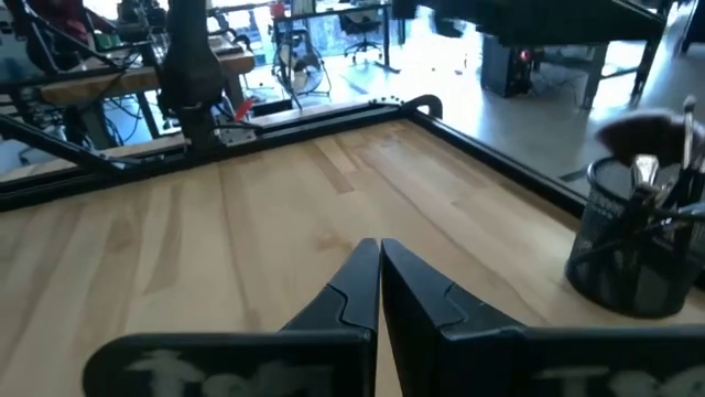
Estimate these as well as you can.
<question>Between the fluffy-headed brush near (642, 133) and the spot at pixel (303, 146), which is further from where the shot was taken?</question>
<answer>The spot at pixel (303, 146)</answer>
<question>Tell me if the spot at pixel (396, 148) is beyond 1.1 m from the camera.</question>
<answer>No</answer>
